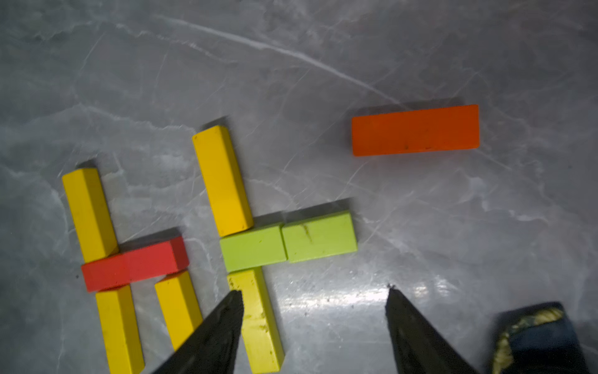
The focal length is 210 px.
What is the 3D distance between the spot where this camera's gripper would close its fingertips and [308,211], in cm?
9.9

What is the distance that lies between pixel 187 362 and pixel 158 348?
238 mm

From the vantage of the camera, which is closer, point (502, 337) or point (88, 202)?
point (502, 337)

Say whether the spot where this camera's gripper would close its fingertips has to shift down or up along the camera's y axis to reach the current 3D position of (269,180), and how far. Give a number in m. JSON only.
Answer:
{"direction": "up", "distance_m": 0.054}

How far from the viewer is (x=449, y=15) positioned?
0.527ft

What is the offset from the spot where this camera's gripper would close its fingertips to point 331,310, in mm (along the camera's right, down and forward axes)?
(24, 58, 96)

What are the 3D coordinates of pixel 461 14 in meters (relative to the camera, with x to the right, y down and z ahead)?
(0.119, -0.120, 0.159)

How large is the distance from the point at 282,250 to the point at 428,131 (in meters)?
0.14

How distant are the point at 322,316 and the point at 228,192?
13.7 cm

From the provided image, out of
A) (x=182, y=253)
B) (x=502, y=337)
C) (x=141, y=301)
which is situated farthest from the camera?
(x=141, y=301)

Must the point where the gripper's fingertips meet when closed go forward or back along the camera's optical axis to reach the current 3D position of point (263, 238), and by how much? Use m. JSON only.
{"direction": "forward", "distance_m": 0.090}

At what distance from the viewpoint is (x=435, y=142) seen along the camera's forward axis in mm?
154

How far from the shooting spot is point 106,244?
22.3cm

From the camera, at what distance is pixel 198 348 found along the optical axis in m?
0.07

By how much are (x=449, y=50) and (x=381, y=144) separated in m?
0.09

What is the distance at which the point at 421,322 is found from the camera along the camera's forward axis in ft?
0.24

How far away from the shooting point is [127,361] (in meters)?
0.22

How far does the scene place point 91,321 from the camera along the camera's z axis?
0.25 m

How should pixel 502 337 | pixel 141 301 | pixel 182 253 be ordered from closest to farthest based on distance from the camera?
pixel 502 337 < pixel 182 253 < pixel 141 301

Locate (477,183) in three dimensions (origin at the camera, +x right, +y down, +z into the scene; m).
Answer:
(0.134, 0.000, 0.163)

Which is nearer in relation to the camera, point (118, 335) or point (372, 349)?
point (372, 349)

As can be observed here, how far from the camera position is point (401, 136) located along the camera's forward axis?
0.520 ft

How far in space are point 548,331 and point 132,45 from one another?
1.414ft

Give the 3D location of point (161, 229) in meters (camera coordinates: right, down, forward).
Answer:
(-0.153, 0.045, 0.223)

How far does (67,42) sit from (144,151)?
0.482ft

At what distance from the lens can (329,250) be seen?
0.571ft
